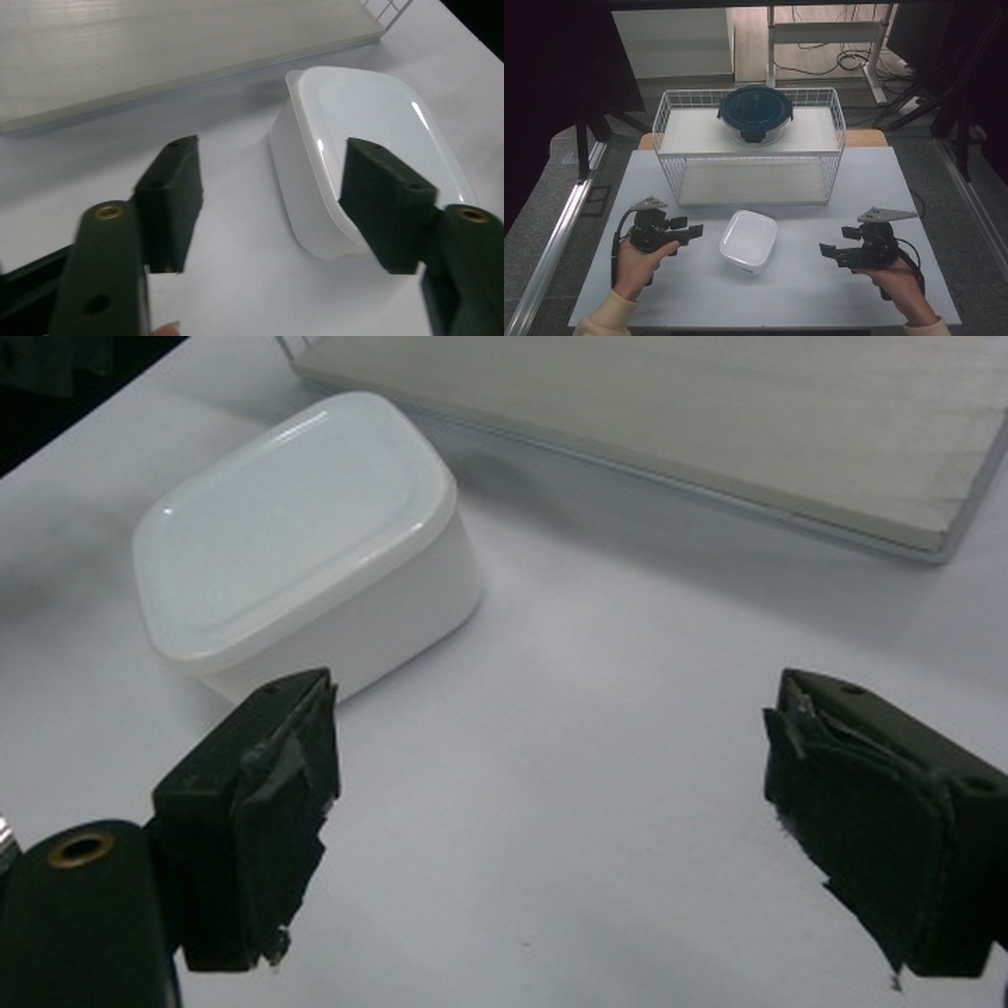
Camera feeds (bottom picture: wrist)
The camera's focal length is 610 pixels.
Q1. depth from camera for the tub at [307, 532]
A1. The tub at [307, 532] is at a depth of 22.3 cm.

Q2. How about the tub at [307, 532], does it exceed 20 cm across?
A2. No

